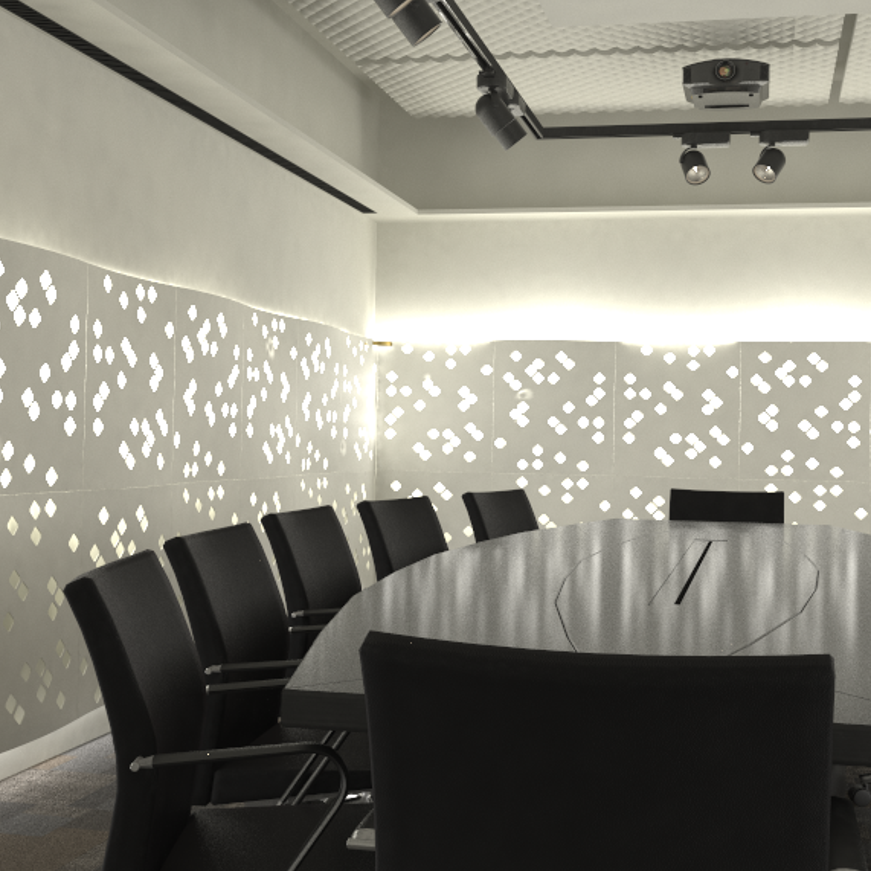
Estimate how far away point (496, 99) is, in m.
4.196
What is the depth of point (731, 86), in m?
5.210
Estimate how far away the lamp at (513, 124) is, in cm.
447.7
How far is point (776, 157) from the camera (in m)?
4.865
